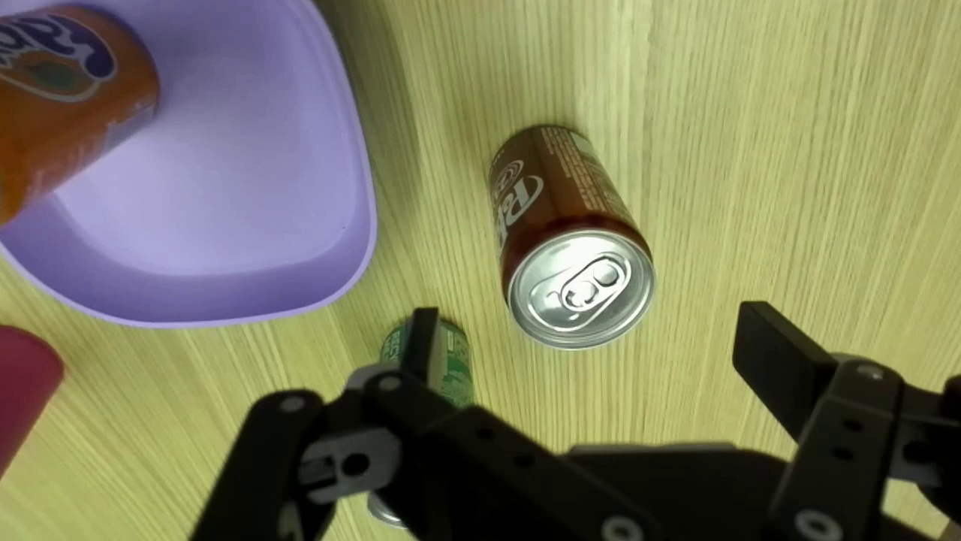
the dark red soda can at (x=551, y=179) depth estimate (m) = 0.216
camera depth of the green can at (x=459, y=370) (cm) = 30.3
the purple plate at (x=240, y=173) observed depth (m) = 0.276
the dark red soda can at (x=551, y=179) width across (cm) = 5.4
